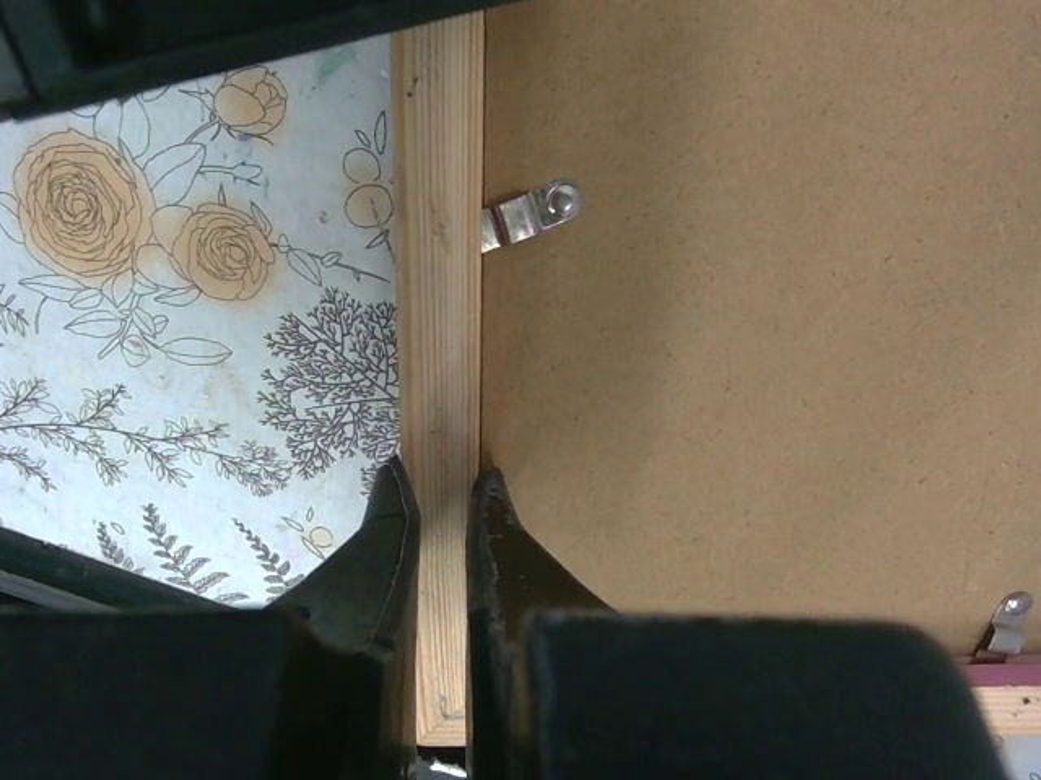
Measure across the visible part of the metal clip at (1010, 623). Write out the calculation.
Physical size ≈ 2.2 cm
Edges: (992, 661), (1026, 593)
Apparent size = sqrt((1026 - 992)^2 + (661 - 593)^2) = 76 px
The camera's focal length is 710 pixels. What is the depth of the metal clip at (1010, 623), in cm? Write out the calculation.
Distance = focal length * physical size / apparent size = 710 * 2.2 / 76 = 20.6 cm
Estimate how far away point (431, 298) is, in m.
0.13
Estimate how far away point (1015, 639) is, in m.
0.20
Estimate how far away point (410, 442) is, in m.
0.14
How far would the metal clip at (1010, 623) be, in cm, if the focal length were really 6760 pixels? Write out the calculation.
Distance = focal length * physical size / apparent size = 6760 * 2.2 / 76 = 195.7 cm
